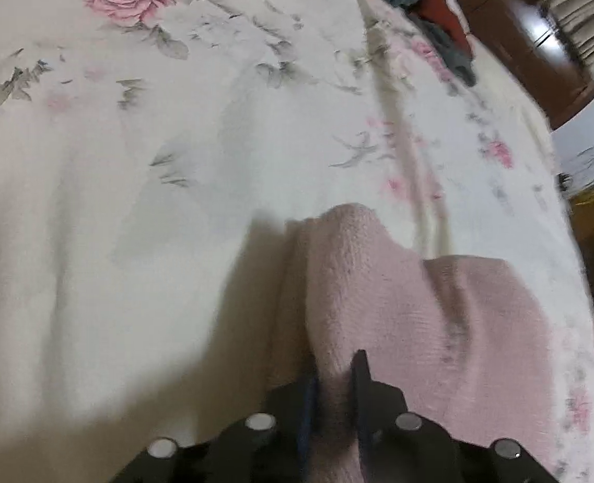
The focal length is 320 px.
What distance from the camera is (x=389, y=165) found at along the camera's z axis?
30.2 cm

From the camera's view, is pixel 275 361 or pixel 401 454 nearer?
pixel 401 454

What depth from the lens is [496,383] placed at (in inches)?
5.79

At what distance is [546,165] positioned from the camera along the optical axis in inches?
37.55

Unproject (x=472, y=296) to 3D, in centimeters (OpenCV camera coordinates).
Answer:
(10.7, 3.1, 17.4)

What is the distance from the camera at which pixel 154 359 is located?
113mm

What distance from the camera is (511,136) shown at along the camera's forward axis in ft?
2.348

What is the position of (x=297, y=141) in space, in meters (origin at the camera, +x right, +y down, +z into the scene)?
(-0.001, -0.075, 0.233)

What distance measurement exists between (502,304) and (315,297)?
14.1cm

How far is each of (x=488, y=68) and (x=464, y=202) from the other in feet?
3.080

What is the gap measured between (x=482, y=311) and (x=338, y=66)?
1.002ft

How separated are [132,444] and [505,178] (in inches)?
26.87

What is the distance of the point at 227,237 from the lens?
16.1 centimetres

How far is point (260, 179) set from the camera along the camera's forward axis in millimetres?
195

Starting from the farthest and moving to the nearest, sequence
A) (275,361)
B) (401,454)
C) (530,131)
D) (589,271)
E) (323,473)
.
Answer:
(589,271) > (530,131) > (275,361) > (323,473) > (401,454)

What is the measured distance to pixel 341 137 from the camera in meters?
0.273

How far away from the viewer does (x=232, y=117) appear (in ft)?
0.671

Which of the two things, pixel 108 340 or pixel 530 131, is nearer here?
pixel 108 340

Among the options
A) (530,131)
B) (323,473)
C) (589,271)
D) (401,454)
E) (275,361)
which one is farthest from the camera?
(589,271)

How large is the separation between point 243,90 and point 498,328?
244mm

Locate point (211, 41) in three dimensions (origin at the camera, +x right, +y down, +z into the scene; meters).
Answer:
(-0.078, -0.174, 0.231)

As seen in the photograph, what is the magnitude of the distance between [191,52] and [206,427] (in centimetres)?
25.1
